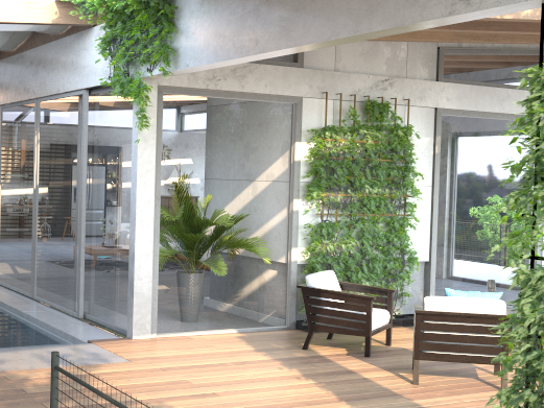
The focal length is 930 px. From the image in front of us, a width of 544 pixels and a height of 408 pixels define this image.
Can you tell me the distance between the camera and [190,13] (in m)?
8.49

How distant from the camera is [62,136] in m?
11.5

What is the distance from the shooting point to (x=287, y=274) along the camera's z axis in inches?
417

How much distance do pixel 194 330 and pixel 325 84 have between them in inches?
125

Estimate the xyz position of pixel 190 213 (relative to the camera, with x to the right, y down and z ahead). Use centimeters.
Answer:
(-88, 10, 991)

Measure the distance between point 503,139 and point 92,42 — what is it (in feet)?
17.9

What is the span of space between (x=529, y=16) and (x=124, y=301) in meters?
5.08

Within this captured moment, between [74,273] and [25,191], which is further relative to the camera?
[25,191]

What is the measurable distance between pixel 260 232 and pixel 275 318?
101 cm

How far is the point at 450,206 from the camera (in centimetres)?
1186

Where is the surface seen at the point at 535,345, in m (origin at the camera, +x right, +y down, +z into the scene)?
(1.38, 0.75, 4.95)

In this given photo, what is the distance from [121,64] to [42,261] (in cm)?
389

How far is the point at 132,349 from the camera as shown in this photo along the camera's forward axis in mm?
9012

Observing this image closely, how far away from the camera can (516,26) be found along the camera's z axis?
1033 centimetres

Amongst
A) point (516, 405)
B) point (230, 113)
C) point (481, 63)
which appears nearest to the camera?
point (516, 405)

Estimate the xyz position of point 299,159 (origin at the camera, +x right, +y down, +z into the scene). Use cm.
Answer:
(30, -51, 1057)

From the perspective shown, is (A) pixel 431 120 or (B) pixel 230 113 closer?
(B) pixel 230 113

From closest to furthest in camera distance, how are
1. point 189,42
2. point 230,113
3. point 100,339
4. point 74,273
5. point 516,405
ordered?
point 516,405 < point 189,42 < point 100,339 < point 230,113 < point 74,273

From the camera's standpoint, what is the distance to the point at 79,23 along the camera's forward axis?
10.4 m

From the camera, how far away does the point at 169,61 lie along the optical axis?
8.70 m

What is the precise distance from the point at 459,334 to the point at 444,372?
0.75 metres

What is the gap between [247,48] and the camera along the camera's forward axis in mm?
7598

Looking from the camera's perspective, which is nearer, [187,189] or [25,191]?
[187,189]
